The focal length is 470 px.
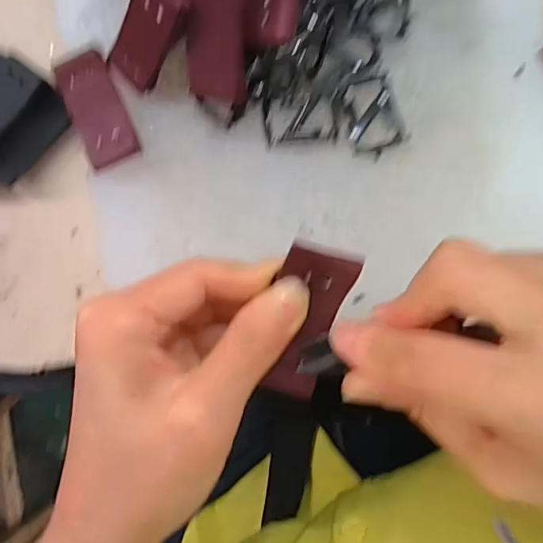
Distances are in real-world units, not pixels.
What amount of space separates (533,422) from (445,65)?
18.0cm

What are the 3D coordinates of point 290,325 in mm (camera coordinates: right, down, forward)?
(6, 18, 180)

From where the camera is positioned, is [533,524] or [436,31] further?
[533,524]

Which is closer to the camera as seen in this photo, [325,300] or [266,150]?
[325,300]

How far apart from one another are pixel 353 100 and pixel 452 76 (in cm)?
5.4

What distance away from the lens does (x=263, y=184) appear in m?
0.25

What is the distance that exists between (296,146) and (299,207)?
3.2cm

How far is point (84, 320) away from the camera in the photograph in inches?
6.52

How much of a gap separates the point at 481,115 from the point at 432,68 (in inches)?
1.41

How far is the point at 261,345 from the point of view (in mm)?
172

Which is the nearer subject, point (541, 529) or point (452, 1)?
point (452, 1)

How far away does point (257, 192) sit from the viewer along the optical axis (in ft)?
0.81

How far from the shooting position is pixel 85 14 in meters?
0.23

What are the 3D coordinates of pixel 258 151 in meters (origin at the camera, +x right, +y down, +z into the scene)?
(-0.007, -0.066, 0.243)

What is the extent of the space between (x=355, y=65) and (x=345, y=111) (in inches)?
0.97

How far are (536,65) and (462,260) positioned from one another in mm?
158

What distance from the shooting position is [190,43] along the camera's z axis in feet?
0.67

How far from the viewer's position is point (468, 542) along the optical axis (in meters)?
0.25

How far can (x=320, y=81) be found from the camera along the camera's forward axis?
23.6 cm

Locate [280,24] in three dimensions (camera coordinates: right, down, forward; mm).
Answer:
(4, -111, 195)

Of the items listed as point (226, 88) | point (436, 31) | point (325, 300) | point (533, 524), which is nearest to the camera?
point (325, 300)

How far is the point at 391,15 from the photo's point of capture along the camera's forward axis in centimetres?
23.3

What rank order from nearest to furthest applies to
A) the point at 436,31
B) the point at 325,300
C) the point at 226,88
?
the point at 325,300
the point at 226,88
the point at 436,31
